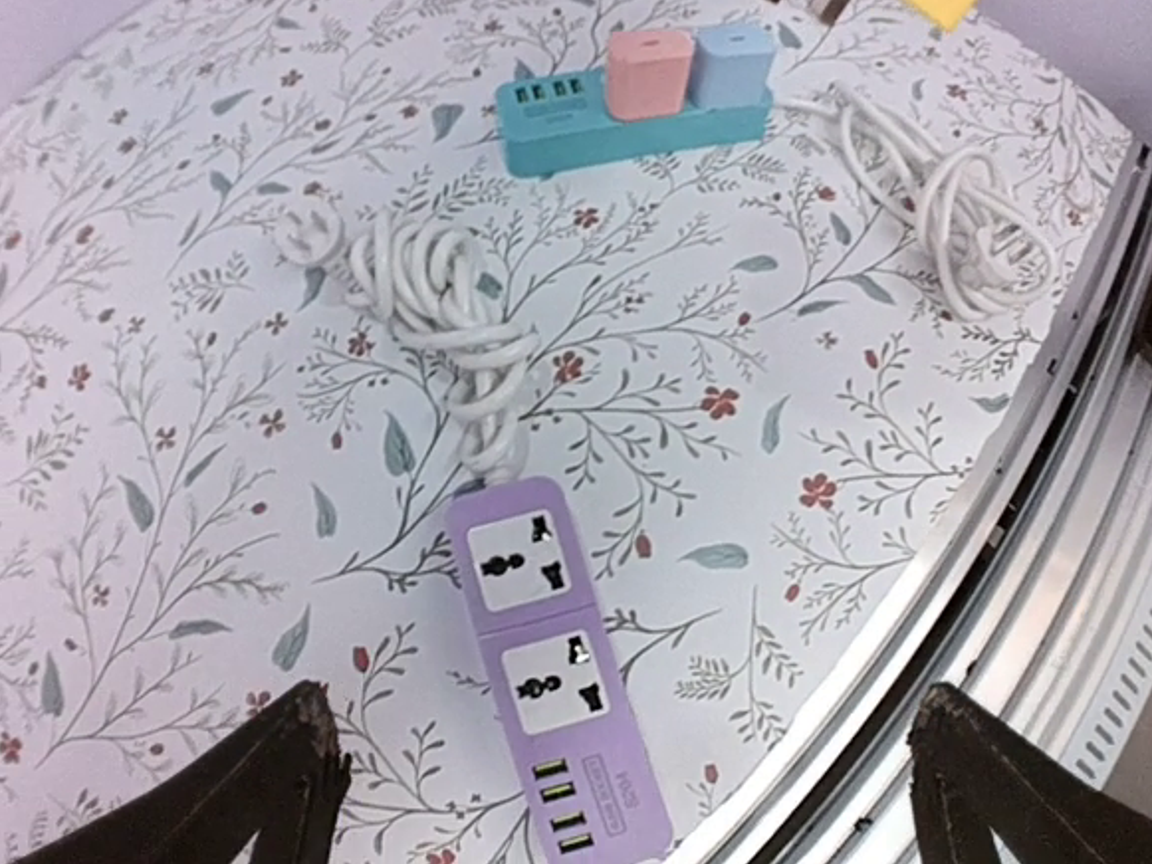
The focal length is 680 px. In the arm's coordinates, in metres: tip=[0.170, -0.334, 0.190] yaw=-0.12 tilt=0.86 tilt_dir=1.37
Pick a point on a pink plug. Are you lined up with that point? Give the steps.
Pink plug: pixel (649, 70)
Where the gripper would land if lowered straight down: (583, 696)
Error right in the image ≈ 0.022 m
Error up in the image ≈ 0.284 m
Image right, in the arm's axes = (cos(yaw), sin(yaw)) = (cos(-0.12), sin(-0.12)) = (0.993, -0.120)
Image up, in the arm's axes = (-sin(yaw), cos(yaw)) = (0.120, 0.993)
Move = error right × image right + error up × image up = 0.022 × (0.993, -0.120) + 0.284 × (0.120, 0.993) = (0.056, 0.279) m
Goal = tip + move = (0.170, -0.334) + (0.056, 0.279) = (0.226, -0.055) m
Distance to move = √(0.056² + 0.279²) = 0.285 m
Lined up (within 0.02 m)? 0.285 ≥ 0.02, so no
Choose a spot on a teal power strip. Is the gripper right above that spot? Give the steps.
Teal power strip: pixel (556, 119)
Where the gripper would land if lowered straight down: (583, 696)
Error right in the image ≈ -0.024 m
Error up in the image ≈ 0.280 m
Image right, in the arm's axes = (cos(yaw), sin(yaw)) = (cos(-0.12), sin(-0.12)) = (0.993, -0.120)
Image up, in the arm's axes = (-sin(yaw), cos(yaw)) = (0.120, 0.993)
Move = error right × image right + error up × image up = -0.024 × (0.993, -0.120) + 0.280 × (0.120, 0.993) = (0.010, 0.281) m
Goal = tip + move = (0.170, -0.334) + (0.010, 0.281) = (0.180, -0.053) m
Distance to move = √(0.010² + 0.281²) = 0.281 m
Lined up (within 0.02 m)? 0.281 ≥ 0.02, so no
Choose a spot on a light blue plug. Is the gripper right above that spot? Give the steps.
Light blue plug: pixel (732, 64)
Where the gripper would land if lowered straight down: (583, 696)
Error right in the image ≈ 0.068 m
Error up in the image ≈ 0.298 m
Image right, in the arm's axes = (cos(yaw), sin(yaw)) = (cos(-0.12), sin(-0.12)) = (0.993, -0.120)
Image up, in the arm's axes = (-sin(yaw), cos(yaw)) = (0.120, 0.993)
Move = error right × image right + error up × image up = 0.068 × (0.993, -0.120) + 0.298 × (0.120, 0.993) = (0.103, 0.288) m
Goal = tip + move = (0.170, -0.334) + (0.103, 0.288) = (0.273, -0.046) m
Distance to move = √(0.103² + 0.288²) = 0.306 m
Lined up (within 0.02 m)? 0.306 ≥ 0.02, so no
